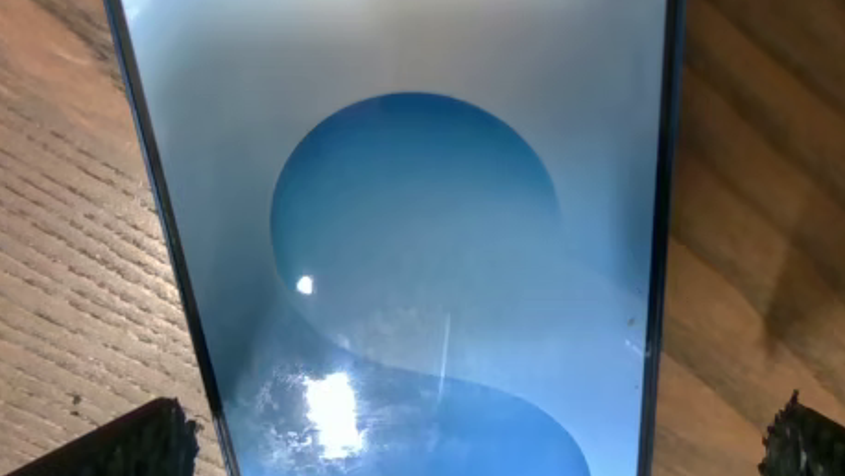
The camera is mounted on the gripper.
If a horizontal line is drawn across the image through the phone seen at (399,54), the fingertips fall below it.
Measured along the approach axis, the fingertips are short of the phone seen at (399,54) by 1.0 centimetres.
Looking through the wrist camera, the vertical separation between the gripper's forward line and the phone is 5.7 centimetres up.
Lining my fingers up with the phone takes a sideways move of 1.0 centimetres left.
